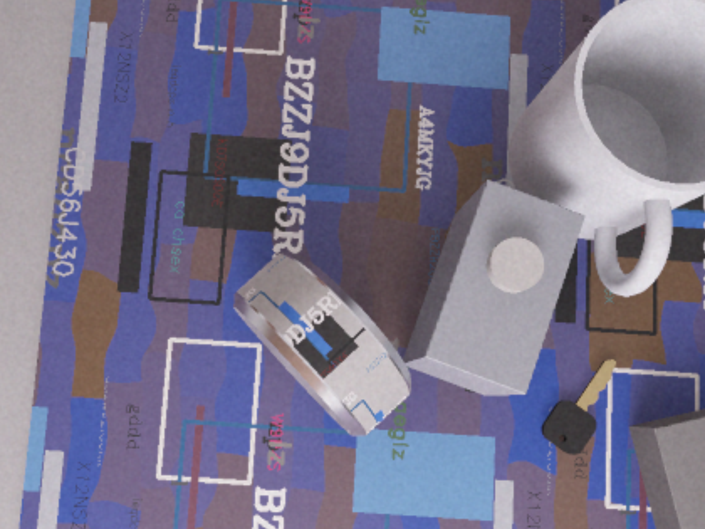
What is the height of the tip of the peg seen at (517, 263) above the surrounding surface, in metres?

0.006

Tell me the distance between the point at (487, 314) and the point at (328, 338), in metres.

0.076

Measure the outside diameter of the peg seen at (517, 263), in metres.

0.023

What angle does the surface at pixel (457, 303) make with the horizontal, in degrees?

0

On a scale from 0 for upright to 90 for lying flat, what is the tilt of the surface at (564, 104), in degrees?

0

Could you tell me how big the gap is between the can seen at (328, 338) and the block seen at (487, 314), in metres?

0.010

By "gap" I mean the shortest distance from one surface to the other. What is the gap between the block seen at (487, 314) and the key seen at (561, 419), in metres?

0.032

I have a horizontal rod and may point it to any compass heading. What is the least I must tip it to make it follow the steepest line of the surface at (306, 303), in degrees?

20

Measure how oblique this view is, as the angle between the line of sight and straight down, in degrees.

13

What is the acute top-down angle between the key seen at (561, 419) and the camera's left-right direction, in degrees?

55

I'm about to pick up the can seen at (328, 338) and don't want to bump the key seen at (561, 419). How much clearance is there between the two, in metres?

0.083

